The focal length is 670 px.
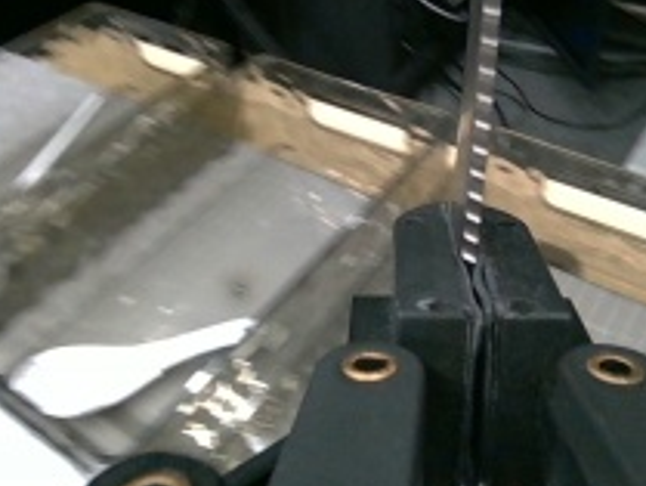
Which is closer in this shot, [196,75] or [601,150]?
[196,75]

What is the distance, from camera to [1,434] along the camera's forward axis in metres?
0.37

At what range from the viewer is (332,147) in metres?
0.47

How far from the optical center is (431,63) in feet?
5.36

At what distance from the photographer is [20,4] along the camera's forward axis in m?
1.22

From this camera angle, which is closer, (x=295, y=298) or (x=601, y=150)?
(x=295, y=298)

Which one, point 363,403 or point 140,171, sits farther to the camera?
point 140,171

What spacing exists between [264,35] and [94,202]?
1282mm

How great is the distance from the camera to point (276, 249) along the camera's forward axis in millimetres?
433

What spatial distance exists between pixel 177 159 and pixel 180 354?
0.471 feet

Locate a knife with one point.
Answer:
(483,54)

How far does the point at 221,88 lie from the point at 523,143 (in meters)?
0.22

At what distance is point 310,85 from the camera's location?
449mm

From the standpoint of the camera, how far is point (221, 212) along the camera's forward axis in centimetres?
46.5

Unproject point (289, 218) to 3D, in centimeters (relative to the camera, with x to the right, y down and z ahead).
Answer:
(-2.2, -1.7, 45.2)

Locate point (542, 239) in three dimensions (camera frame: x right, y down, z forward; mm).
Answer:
(136, -2, 405)

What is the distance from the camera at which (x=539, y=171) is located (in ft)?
1.23

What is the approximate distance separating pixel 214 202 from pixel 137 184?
5.5 centimetres
